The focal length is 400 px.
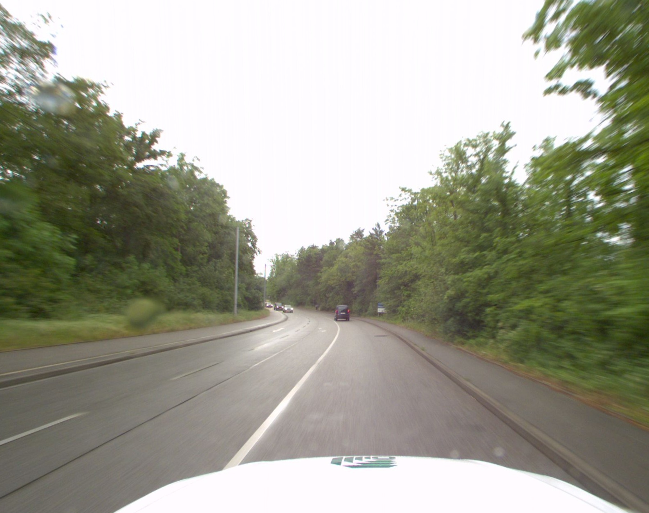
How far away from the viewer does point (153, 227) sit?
2945 cm

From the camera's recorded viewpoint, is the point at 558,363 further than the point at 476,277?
No

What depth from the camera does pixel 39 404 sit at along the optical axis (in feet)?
21.5

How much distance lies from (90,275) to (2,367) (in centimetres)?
1774

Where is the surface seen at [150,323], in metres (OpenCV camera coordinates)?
(-8.73, 3.44, 20.69)

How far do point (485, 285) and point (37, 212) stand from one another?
20.1 m

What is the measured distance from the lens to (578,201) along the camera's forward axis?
12.5 m

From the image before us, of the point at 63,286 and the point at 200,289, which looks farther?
the point at 200,289

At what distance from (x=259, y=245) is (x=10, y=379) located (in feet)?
202

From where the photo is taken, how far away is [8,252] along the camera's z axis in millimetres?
15971

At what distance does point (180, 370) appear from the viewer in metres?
9.99

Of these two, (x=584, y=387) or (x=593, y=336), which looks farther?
(x=593, y=336)

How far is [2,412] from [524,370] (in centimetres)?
916

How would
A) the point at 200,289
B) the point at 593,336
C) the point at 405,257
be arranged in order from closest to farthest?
the point at 593,336 → the point at 200,289 → the point at 405,257

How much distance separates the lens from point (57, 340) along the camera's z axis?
46.2ft

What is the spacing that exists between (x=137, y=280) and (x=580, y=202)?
23.3 meters

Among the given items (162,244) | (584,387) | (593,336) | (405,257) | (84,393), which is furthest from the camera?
(405,257)

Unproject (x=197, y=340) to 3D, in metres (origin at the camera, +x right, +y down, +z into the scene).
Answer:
(-5.53, 3.70, 17.67)

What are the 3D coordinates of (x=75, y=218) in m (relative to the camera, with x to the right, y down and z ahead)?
(-14.66, -2.05, 25.38)

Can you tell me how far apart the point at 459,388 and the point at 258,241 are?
66696mm

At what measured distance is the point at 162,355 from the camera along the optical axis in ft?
43.0

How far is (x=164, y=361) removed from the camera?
37.8 feet

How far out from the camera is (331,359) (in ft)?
38.2
